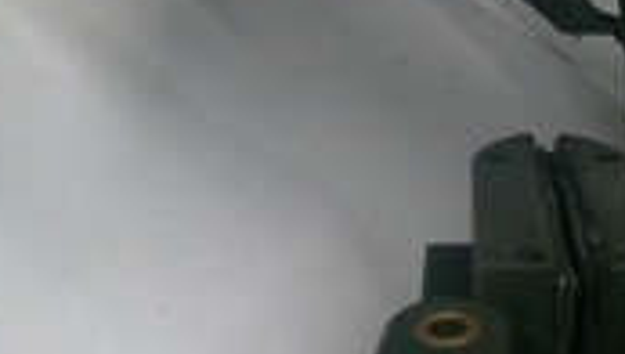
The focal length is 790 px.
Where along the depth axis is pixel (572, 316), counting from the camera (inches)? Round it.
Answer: 3
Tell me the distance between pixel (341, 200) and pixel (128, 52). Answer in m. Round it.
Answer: 0.05
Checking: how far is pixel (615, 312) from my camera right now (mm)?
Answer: 68
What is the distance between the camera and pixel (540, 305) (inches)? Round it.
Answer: 3
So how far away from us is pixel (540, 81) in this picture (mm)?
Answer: 128
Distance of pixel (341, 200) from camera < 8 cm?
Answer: no
